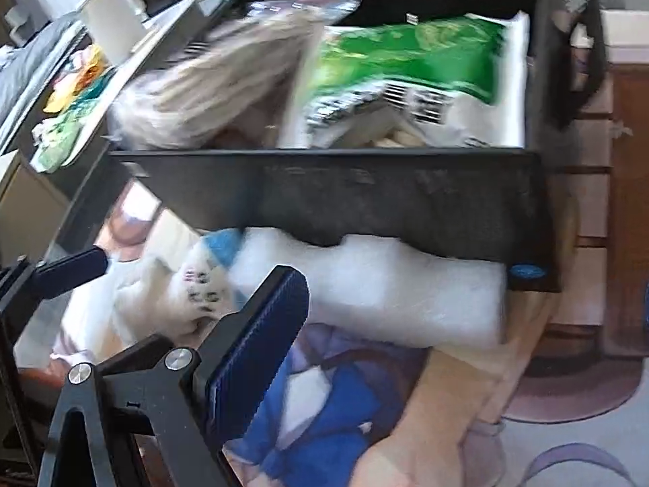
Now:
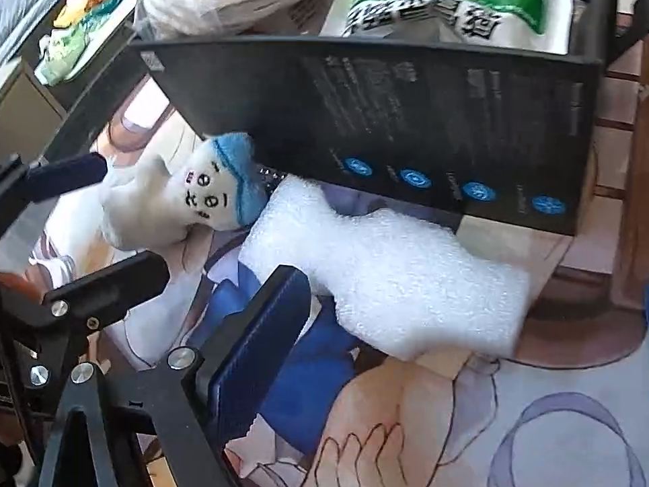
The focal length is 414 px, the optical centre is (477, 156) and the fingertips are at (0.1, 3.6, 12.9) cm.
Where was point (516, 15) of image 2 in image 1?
[466, 91]
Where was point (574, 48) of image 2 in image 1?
[524, 122]
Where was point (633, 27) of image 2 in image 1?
[589, 79]
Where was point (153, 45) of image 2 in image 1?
[132, 155]
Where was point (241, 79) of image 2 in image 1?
[216, 188]
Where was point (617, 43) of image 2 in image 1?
[574, 99]
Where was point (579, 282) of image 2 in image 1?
[570, 337]
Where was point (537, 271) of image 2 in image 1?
[526, 333]
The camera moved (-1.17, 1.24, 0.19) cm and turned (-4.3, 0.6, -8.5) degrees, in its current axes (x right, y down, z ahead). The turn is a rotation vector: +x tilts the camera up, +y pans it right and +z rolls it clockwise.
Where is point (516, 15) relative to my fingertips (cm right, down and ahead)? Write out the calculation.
Match in image 1: (466, 91)
Lens distortion: too large to triangulate
Depth by eye ≈ 11.0 cm
Right of the camera ≈ 1.1 cm
Down from the camera ≈ -3.9 cm
From the fingertips = (right, down, depth) − fingertips = (1.1, -3.9, 11.0) − (0.1, 3.6, 12.9) = (1.0, -7.5, -1.9) cm
Between the fingers? no
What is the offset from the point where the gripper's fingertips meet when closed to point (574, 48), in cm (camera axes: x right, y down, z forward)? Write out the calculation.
Match in image 1: (524, 122)
Lens distortion: too large to triangulate
Depth by eye ≈ 11.5 cm
Right of the camera = (x − centre x) × depth / focal length = (574 − 477) × 11.5 / 414 = 2.7 cm
Down from the camera = (y − centre y) × depth / focal length = (48 − 156) × 11.5 / 414 = -3.0 cm
From the fingertips = (right, down, depth) − fingertips = (2.7, -3.0, 11.5) − (0.1, 3.6, 12.9) = (2.6, -6.6, -1.4) cm
Between the fingers? no
